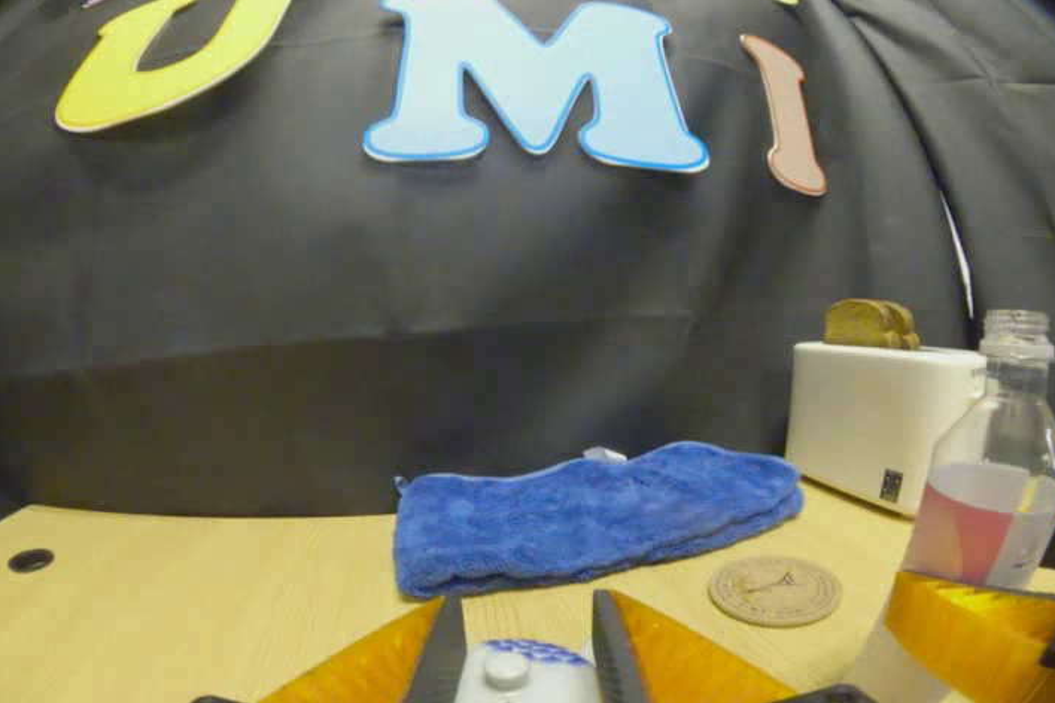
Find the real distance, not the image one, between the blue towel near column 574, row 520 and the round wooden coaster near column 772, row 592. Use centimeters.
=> 16.9
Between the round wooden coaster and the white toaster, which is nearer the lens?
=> round wooden coaster
